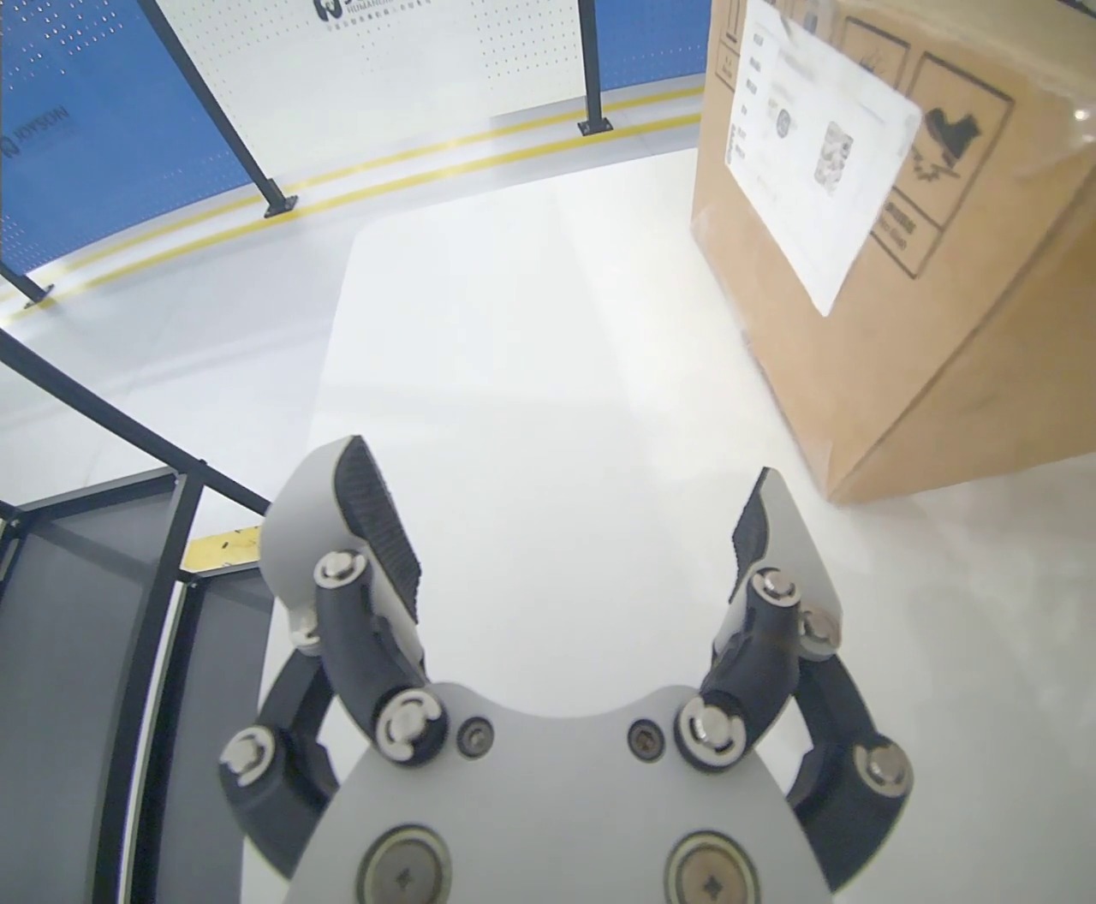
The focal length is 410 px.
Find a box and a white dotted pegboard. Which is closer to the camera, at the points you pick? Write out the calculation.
Box: at (896, 199), depth ≈ 11.6 cm
White dotted pegboard: at (318, 83), depth ≈ 175.1 cm
Depths: 11.6 < 175.1
Answer: box
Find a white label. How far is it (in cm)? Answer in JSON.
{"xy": [819, 139], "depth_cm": 14.5}
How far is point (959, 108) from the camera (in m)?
0.088
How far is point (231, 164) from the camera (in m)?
1.953
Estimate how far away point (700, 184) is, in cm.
27.5
